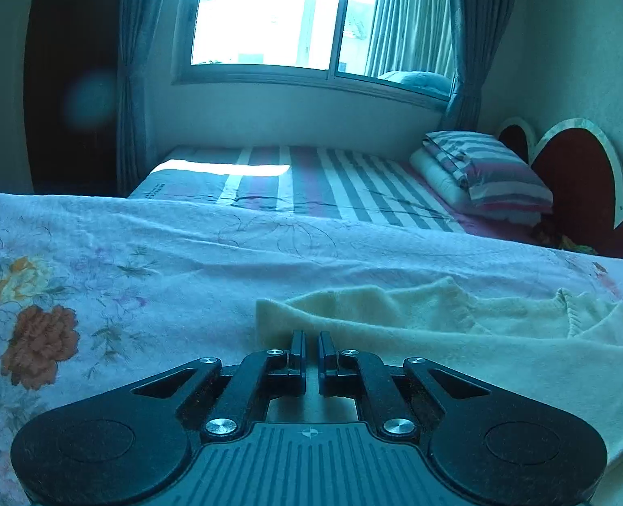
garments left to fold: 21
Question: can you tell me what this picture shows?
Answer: a black two-fingered gripper is over a bed with a flowered sheet and a pale knit garment, with a striped bed by a window behind.

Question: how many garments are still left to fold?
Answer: 21 garments

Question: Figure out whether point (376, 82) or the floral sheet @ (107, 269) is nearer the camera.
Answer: The floral sheet @ (107, 269).

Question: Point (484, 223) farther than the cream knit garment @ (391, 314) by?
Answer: 38.0 inches.

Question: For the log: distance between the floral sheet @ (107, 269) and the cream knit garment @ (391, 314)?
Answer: 7.7 inches.

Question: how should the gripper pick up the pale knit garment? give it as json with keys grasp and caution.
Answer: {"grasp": "pinch a fold of the fabric and lift slowly", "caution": "don't catch the sheet underneath or stretch the knit"}

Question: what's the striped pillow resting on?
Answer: another pillow or folded bedding on the far bed

